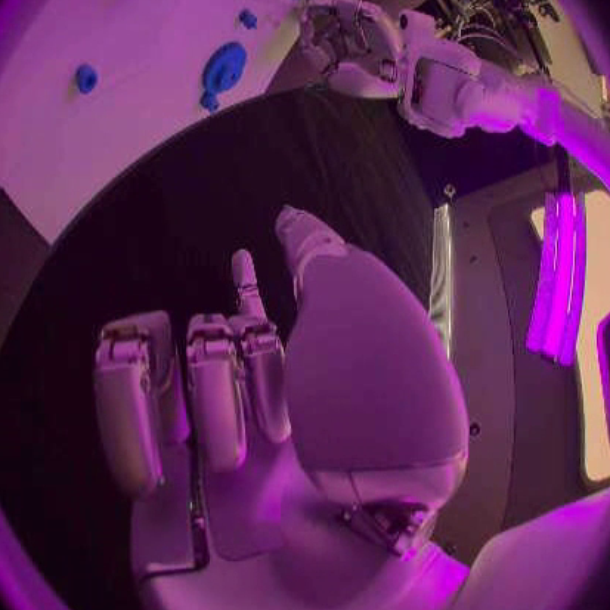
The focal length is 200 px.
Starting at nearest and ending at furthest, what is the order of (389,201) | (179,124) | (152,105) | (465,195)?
1. (152,105)
2. (179,124)
3. (389,201)
4. (465,195)

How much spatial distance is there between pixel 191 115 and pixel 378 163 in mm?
1512

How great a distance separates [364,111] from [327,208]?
118.2 centimetres

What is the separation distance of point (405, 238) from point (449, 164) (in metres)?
1.52

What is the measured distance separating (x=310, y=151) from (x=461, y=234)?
1.96 m

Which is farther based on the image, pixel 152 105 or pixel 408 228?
pixel 408 228

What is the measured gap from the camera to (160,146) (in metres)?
0.19

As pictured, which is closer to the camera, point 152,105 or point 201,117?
point 152,105

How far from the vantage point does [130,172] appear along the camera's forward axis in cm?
16.7

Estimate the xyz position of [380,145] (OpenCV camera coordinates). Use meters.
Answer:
(0.655, -1.087, 1.423)

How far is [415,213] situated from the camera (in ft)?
5.63

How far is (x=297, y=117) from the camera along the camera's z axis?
2.629ft

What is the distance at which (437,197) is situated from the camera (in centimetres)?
224.8

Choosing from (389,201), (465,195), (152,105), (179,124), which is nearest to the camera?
(152,105)

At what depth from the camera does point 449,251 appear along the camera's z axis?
1787 millimetres

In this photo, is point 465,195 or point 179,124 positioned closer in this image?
point 179,124

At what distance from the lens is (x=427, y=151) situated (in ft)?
6.50

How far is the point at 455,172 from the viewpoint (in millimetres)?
1899

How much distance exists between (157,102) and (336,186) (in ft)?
3.02

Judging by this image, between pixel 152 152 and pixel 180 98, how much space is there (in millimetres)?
72

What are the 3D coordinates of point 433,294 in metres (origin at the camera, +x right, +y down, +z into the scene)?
(1.236, -0.070, 1.687)

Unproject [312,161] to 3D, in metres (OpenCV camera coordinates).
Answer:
(0.037, -0.537, 0.838)

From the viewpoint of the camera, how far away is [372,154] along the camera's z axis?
4.257 ft
